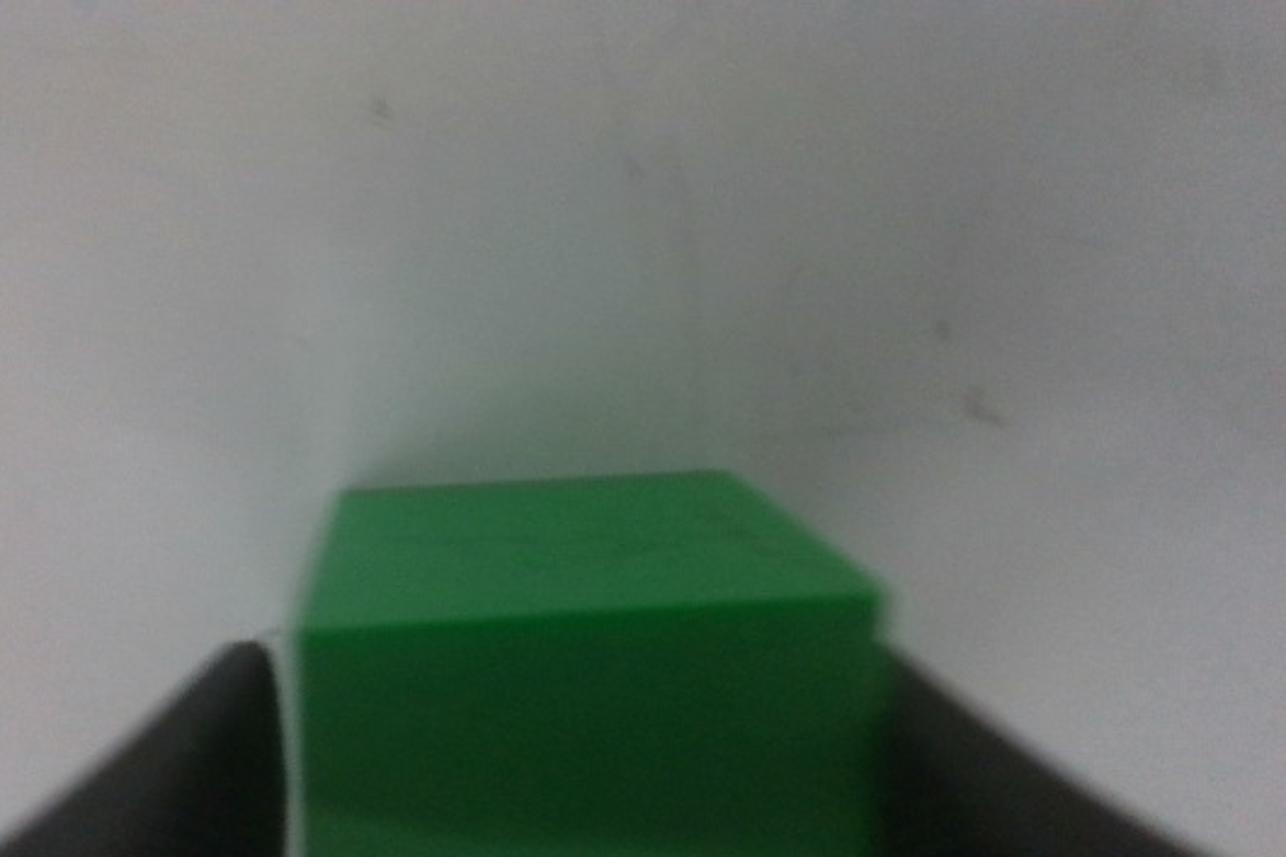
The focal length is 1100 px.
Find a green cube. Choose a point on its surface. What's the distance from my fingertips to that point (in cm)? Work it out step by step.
Where the fingertips would meet: at (545, 724), depth ≈ 11.9 cm
Green cube: at (593, 663), depth ≈ 9.7 cm
Forward = object depth - fingertip depth = 9.7 - 11.9 = -2.2 cm
Right of the fingertips ≈ 0.3 cm
Down from the fingertips ≈ -1.1 cm
Straight-line distance = √(forward² + right² + down²) = √((-2.2)² + 0.3² + (-1.1)²) = 2.5 cm
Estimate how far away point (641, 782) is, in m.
0.099
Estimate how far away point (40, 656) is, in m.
0.137
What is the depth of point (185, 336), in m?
0.132
